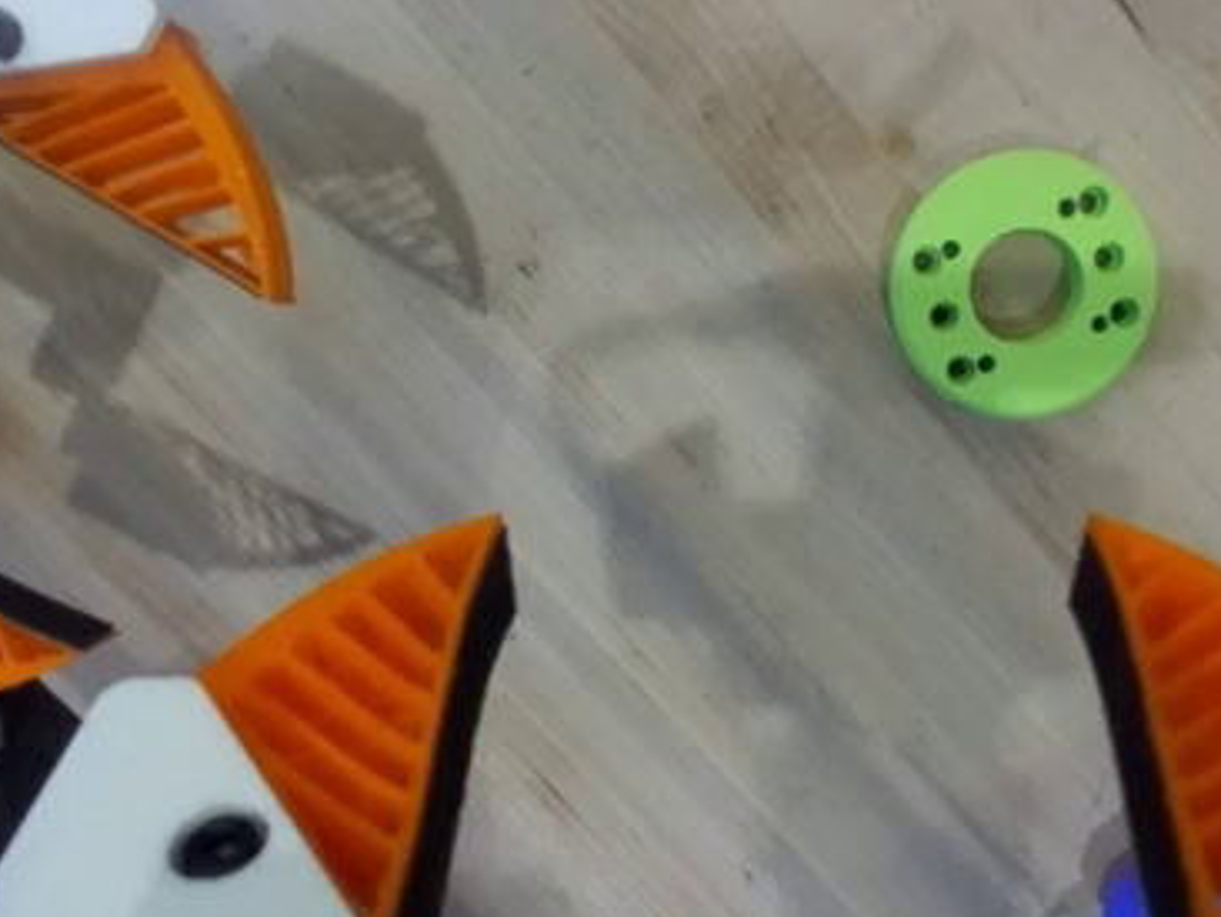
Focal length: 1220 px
Would you mind estimating how wide the lime-green disc is? Tell me briefly. Probably around 0.089m.
Estimate the camera's range to the table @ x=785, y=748. Tell me briefly. Looks like 0.467m.
